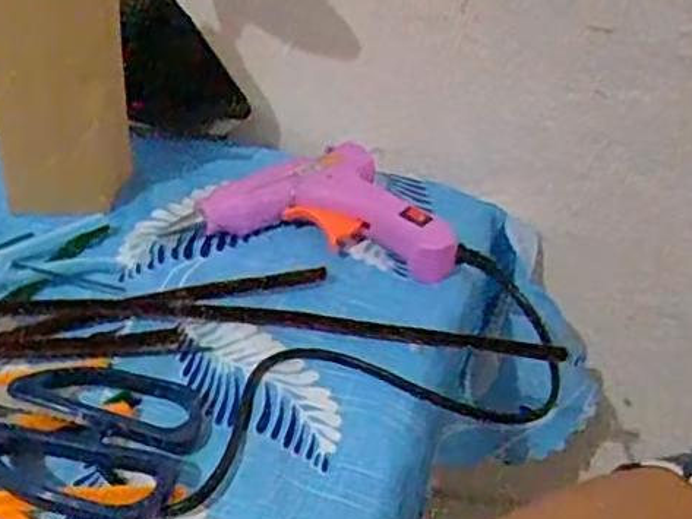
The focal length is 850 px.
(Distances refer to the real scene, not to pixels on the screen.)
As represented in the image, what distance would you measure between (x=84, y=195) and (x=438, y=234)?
0.191 meters

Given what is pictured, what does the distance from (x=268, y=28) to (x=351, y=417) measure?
0.894ft

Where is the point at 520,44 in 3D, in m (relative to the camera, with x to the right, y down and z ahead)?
(0.093, -0.115, 0.470)

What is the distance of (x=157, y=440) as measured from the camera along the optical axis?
0.316 m

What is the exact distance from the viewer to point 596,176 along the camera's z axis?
49.5 cm

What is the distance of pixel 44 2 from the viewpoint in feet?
1.278

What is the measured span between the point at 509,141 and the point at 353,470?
0.838 feet

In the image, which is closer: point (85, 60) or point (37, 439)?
point (37, 439)

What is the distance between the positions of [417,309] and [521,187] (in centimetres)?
14.3

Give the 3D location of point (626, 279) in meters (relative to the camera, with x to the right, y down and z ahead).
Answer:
(0.168, 0.013, 0.522)

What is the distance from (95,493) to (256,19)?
320mm

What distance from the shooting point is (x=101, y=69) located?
42.9cm

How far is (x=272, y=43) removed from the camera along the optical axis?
51.9 cm

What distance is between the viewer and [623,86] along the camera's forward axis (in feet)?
1.508

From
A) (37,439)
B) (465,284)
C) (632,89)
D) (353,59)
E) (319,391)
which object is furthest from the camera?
(353,59)

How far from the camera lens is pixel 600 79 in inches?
18.21

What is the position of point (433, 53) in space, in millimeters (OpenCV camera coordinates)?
(50, -117, 495)

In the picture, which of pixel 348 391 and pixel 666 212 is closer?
pixel 348 391

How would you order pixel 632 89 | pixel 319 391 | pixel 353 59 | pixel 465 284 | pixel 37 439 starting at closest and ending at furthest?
pixel 37 439 → pixel 319 391 → pixel 465 284 → pixel 632 89 → pixel 353 59

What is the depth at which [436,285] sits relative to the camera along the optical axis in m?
0.414

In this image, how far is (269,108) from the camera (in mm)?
552

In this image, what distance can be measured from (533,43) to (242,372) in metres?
0.244

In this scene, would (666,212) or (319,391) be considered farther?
(666,212)
